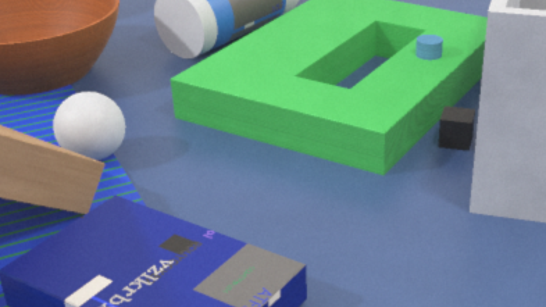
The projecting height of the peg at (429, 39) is 12mm.
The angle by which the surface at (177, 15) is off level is 90°.
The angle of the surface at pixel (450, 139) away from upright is 0°.
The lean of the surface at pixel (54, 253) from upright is 90°.
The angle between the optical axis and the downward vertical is 61°.
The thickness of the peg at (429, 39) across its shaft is 19mm.
